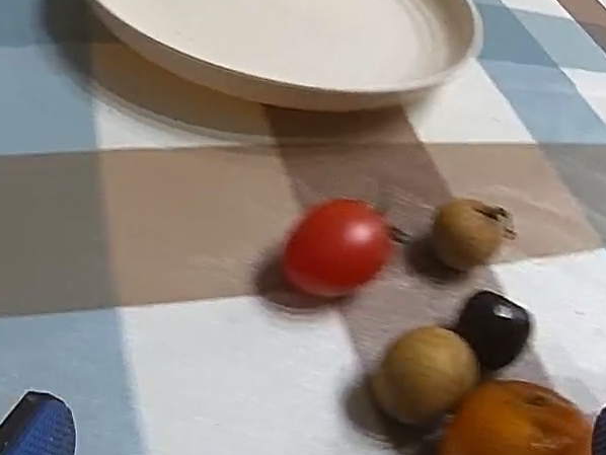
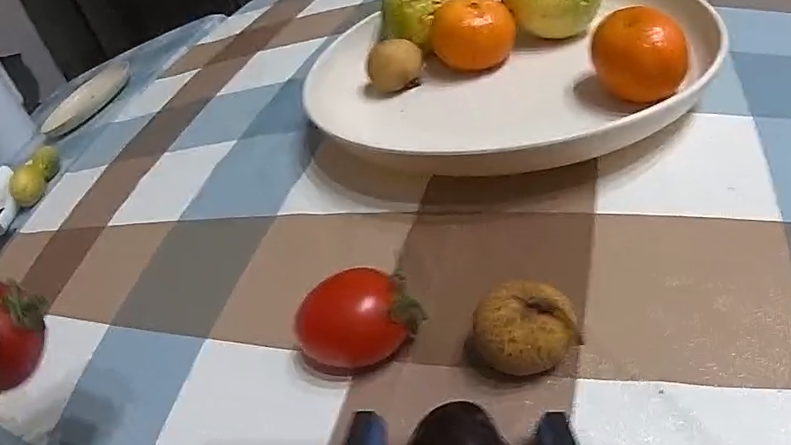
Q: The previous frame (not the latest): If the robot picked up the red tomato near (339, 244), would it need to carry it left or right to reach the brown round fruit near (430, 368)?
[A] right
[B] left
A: A
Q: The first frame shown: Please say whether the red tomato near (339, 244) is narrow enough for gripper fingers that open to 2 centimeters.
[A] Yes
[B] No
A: B
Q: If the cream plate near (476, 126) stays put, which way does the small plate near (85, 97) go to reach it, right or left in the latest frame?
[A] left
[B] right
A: B
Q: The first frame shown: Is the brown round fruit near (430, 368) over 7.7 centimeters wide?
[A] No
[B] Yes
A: A
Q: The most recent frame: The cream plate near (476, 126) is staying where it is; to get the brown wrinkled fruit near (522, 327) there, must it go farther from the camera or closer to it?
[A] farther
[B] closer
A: A
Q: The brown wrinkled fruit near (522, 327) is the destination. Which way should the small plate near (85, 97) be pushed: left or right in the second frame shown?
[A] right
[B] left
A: A
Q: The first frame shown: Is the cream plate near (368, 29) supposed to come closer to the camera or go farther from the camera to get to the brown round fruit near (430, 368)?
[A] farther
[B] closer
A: B
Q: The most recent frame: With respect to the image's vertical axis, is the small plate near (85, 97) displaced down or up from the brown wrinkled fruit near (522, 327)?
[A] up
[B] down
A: A
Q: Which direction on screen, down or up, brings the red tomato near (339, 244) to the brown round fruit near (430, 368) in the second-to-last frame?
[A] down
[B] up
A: A
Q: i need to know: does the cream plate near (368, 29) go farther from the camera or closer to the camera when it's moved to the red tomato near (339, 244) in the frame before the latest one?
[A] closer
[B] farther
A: A
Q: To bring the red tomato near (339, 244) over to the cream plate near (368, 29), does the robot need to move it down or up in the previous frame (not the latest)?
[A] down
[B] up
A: B
